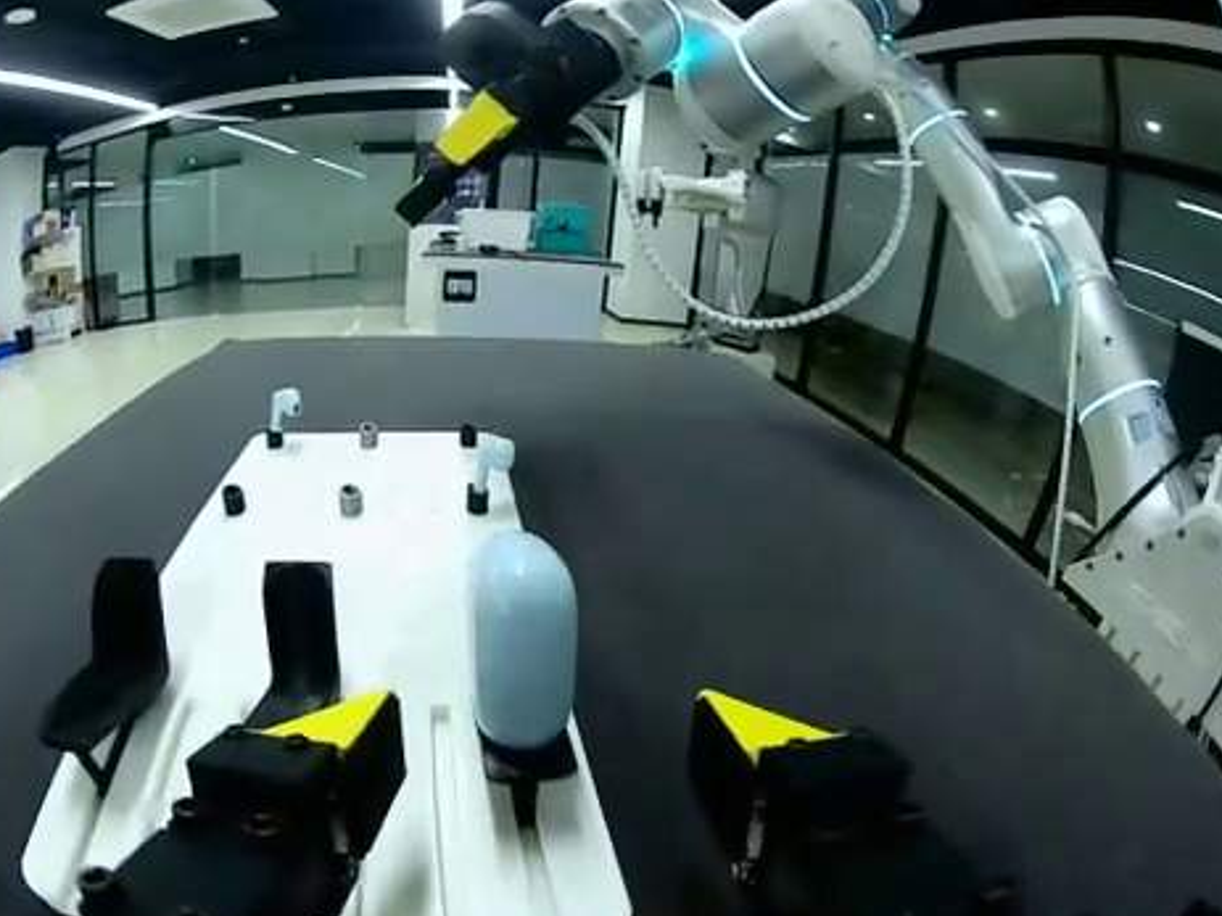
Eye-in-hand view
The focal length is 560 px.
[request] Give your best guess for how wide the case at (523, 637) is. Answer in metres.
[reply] Around 0.020 m across.
